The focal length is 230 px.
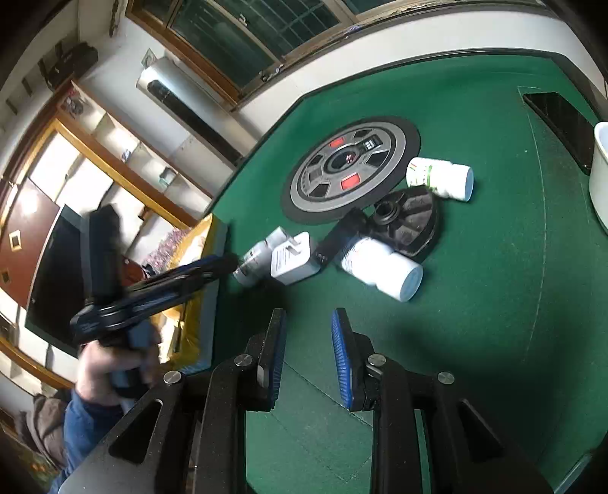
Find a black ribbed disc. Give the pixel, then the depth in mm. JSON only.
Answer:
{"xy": [410, 220], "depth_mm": 173}

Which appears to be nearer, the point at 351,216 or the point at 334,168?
the point at 351,216

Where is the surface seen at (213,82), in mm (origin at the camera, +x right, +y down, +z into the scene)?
(-800, -1552, 1508)

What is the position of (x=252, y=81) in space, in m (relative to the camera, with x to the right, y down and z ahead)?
(-0.429, -1.461, 1.488)

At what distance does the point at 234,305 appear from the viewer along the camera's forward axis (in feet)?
0.984

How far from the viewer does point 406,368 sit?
0.140m

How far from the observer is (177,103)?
1.351 metres

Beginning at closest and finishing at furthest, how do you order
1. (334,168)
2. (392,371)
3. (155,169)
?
(392,371)
(334,168)
(155,169)

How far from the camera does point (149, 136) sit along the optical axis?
5.114ft

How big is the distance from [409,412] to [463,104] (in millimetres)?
371

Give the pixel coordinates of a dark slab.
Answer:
[562, 121]

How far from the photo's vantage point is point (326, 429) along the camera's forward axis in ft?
0.479

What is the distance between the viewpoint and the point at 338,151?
344mm

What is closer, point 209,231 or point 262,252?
point 262,252

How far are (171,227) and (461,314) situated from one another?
2.252m

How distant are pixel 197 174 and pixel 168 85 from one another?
924 mm

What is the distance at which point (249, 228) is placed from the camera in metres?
0.390

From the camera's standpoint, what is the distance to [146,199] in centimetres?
166.2

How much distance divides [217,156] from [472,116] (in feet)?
6.836
